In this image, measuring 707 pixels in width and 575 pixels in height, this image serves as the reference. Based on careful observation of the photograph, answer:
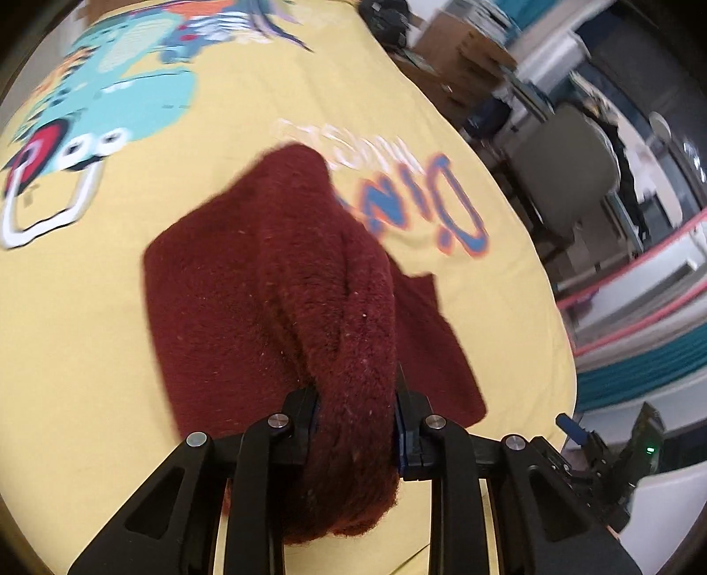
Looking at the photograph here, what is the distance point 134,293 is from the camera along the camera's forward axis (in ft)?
0.698

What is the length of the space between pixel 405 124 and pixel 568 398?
2.622 ft

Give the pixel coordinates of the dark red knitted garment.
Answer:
[282, 284]

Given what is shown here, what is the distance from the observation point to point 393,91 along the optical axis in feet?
2.327

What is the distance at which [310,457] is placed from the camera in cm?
6.6

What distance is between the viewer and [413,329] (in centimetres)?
31.2

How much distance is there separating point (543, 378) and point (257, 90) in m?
0.850

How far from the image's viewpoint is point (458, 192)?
0.555 m

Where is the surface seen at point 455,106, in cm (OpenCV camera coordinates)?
(68.6, -133.5, 146.0)

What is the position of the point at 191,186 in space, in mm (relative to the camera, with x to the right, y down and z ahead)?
(-216, -145, 284)

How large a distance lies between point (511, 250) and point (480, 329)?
0.280 meters

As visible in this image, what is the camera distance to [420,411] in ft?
0.277

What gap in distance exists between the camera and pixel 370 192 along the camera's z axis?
16.45 inches

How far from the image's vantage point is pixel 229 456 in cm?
6.4

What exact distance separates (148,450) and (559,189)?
122.6 centimetres

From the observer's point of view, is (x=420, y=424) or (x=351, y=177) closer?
(x=420, y=424)

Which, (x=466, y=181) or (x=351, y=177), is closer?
(x=351, y=177)
